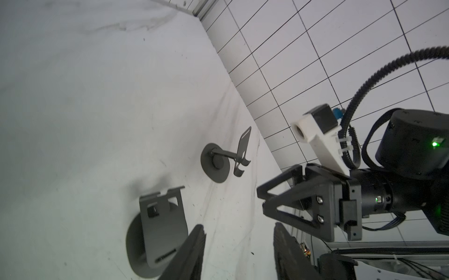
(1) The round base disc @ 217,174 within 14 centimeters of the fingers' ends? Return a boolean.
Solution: false
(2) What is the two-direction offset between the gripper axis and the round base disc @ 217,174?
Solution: left 3.2 centimeters, then down 12.9 centimeters
